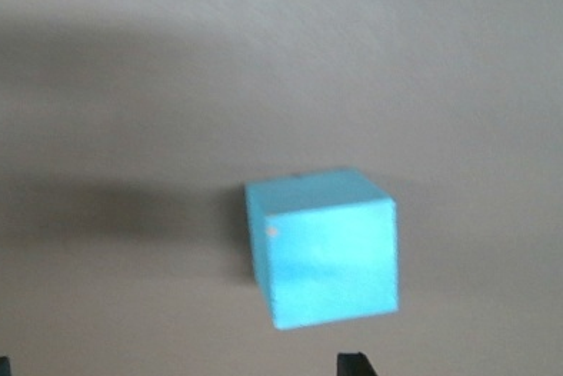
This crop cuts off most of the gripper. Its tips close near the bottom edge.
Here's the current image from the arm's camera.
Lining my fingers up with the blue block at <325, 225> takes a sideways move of 6.4 centimeters right.
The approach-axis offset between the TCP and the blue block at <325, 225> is 9.6 centimeters.
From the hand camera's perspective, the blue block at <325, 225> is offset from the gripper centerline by 1.8 centimeters up.
